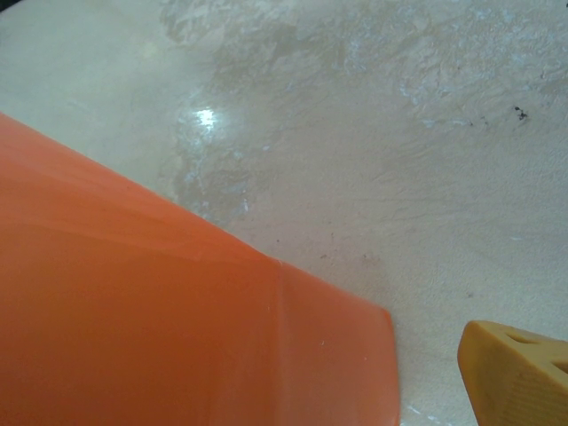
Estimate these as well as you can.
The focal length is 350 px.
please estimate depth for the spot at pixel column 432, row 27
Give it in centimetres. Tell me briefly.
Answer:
23.2 cm from the camera.
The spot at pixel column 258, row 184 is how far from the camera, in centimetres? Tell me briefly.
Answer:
Around 26.2 cm.
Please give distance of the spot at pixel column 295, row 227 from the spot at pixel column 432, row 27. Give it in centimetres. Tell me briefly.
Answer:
They're about 16.2 cm apart.
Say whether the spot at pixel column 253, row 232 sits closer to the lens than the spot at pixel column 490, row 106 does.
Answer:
nope
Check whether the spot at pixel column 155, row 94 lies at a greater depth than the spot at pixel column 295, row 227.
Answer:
yep
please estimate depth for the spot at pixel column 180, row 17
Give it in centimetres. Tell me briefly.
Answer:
The spot at pixel column 180, row 17 sits about 35.1 cm away.
